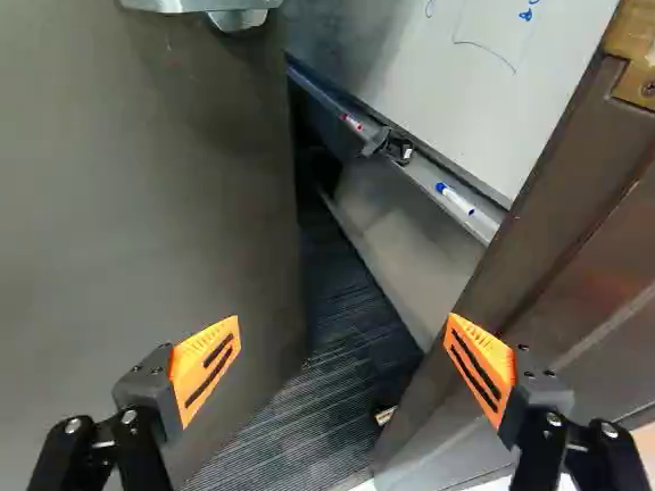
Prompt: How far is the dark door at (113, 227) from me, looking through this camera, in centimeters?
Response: about 32.8 cm

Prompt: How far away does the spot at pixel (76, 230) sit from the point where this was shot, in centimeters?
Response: about 30.3 cm

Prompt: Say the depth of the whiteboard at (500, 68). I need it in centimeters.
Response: about 48.8 cm

